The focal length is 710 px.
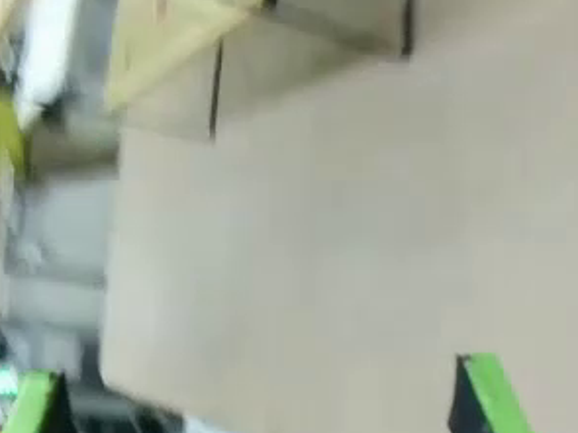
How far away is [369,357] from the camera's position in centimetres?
62.4

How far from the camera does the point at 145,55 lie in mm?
722

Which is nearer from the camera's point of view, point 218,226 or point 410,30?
point 410,30

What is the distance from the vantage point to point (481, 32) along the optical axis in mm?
559

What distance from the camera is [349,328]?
2.141ft

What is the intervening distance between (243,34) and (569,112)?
533 millimetres

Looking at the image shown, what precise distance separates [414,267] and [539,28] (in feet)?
0.733

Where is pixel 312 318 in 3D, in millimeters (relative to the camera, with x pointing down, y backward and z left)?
(102, -703, -24)

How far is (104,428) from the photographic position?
2575 millimetres

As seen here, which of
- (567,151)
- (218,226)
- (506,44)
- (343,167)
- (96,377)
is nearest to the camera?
(567,151)

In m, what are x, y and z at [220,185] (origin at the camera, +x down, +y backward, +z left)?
(-0.040, -0.906, 0.088)

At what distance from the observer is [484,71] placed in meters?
0.553

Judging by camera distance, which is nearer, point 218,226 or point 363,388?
point 363,388

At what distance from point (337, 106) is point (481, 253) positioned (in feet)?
0.826

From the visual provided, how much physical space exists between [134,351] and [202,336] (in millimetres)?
248

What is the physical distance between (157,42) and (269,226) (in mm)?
239

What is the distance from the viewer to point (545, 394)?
45.9 cm

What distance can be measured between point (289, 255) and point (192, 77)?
1.312 feet

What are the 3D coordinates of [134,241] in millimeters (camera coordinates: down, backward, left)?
(43, -1149, 256)

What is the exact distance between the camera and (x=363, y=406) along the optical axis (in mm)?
617

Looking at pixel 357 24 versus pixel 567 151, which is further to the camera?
pixel 357 24

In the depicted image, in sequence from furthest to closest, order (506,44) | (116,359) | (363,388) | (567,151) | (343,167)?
(116,359) > (343,167) > (363,388) > (506,44) > (567,151)

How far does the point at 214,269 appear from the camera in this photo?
2.922 ft
